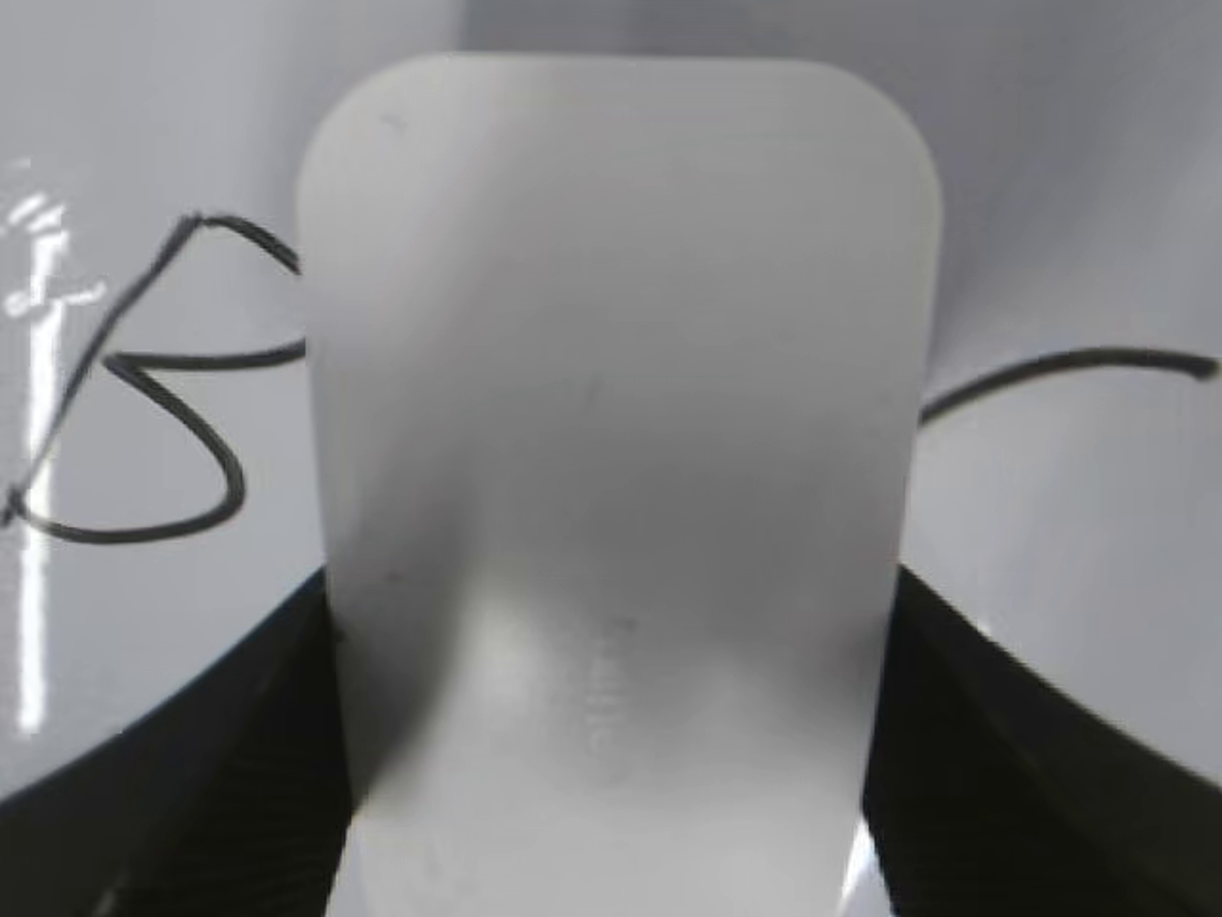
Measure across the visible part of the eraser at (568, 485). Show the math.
Physical span ≈ 6.2 cm
Edge pixels: (319, 485), (905, 485)
Span in pixels = 905 - 319 = 586 px
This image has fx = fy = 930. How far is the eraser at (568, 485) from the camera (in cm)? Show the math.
Depth = focal length × physical span / span in pixels = 930 × 6.2 / 586 = 9.8 cm
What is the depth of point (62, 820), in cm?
6.7
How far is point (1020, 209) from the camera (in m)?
0.161
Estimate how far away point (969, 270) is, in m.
0.166
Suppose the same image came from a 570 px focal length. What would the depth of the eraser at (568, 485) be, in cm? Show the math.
Depth = focal length × physical span / span in pixels = 570 × 6.2 / 586 = 6.0 cm
